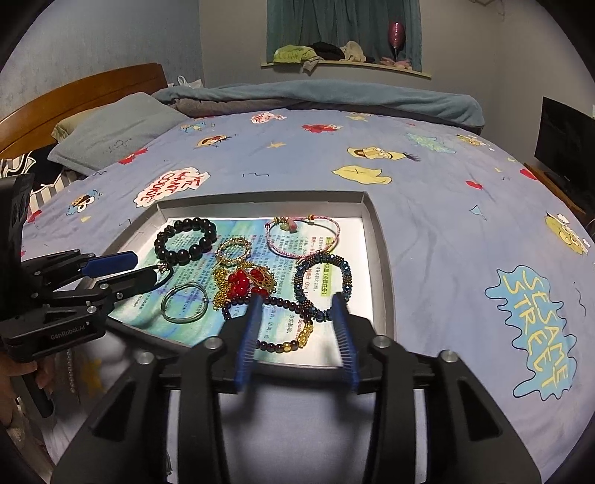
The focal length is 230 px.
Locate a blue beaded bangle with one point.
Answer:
(321, 282)

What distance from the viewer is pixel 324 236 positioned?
23.8 cm

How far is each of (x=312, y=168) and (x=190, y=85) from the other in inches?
75.17

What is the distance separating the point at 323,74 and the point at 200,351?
7.629 feet

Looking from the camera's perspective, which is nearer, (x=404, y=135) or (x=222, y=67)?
(x=404, y=135)

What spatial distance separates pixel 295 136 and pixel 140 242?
48.4cm

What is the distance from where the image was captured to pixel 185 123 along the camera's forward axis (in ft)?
3.017

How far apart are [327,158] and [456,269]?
325mm

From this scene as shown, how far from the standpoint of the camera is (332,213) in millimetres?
259

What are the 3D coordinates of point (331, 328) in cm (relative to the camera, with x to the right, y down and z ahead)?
(2.7, 6.2, 15.7)

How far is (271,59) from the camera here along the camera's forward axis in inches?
65.05

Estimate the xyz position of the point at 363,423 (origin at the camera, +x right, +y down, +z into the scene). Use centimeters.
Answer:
(4.1, 10.6, 10.0)

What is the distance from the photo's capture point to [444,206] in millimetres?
271

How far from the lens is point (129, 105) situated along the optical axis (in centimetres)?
77.9

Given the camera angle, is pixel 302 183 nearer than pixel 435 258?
No

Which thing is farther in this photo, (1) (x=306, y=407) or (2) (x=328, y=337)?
(2) (x=328, y=337)

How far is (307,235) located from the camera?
24.3 cm

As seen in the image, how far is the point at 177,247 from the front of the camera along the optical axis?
0.252m

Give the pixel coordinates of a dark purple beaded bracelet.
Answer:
[282, 302]
